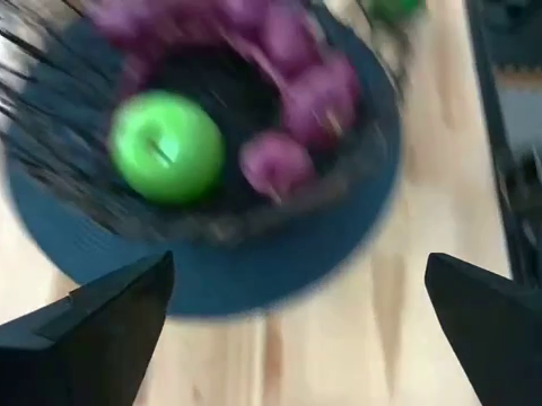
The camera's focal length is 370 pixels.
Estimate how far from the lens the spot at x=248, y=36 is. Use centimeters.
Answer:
about 31.5 centimeters
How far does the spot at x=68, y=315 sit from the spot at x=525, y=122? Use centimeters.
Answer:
about 48.7 centimeters
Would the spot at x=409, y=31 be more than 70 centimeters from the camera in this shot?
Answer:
no
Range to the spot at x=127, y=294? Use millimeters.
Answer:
about 77 millimeters
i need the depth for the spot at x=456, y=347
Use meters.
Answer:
about 0.090 meters
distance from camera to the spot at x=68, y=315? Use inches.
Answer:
about 2.6 inches
